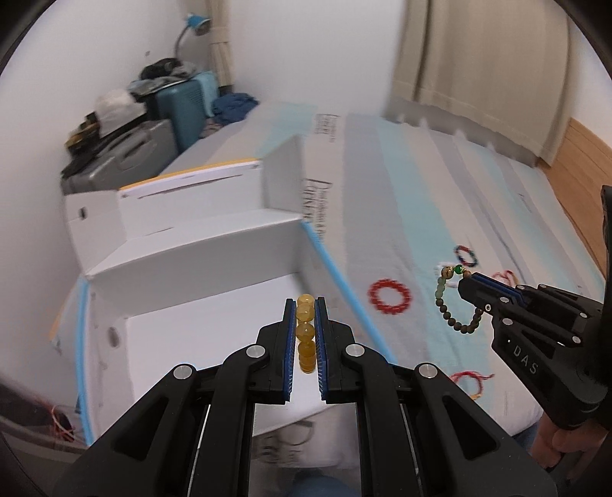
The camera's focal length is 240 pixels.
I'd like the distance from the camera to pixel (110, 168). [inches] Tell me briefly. Roughly 18.9in.
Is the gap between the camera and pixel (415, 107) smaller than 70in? yes
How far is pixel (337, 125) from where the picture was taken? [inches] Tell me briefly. Approximately 36.3in.
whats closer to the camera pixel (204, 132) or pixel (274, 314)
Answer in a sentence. That's pixel (274, 314).
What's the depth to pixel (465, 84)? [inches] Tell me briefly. Roughly 28.6in.
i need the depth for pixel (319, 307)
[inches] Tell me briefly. Close to 4.4in.
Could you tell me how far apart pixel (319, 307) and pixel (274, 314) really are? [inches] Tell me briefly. About 9.9in.
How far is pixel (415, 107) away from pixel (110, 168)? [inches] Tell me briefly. Approximately 54.1in.
